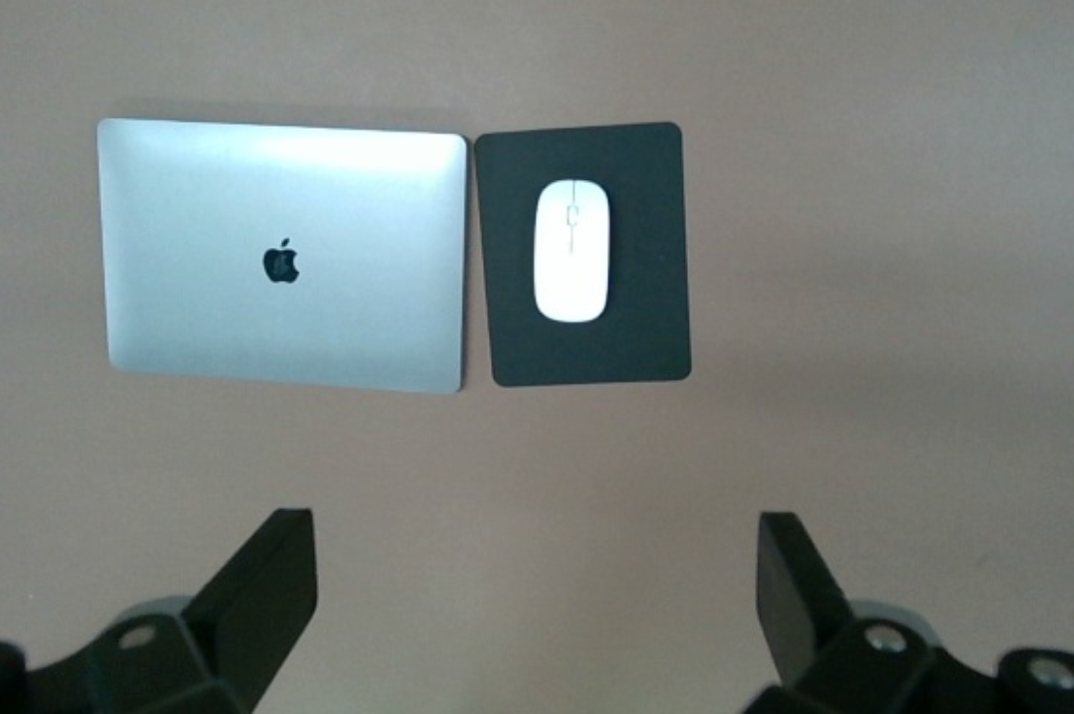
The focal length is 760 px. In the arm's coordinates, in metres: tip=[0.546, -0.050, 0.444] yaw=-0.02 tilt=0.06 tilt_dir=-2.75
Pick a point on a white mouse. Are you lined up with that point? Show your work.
White mouse: pixel (573, 251)
Where the gripper would land: (600, 284)
Offset right in the picture ≈ -0.020 m
Offset up in the picture ≈ 0.027 m
Picture right, in the arm's axes = (cos(yaw), sin(yaw)) = (cos(-0.02), sin(-0.02)) = (1.000, -0.020)
Picture up, in the arm's axes = (-sin(yaw), cos(yaw)) = (0.020, 1.000)
Move = offset right × picture right + offset up × picture up = -0.020 × (1.000, -0.020) + 0.027 × (0.020, 1.000) = (-0.019, 0.027) m
Target = tip + move = (0.546, -0.050) + (-0.019, 0.027) = (0.527, -0.023) m
Length of the move = √((-0.019)² + 0.027²) = 0.033 m
Lined up (within 0.02 m)? 0.033 ≥ 0.02, so no
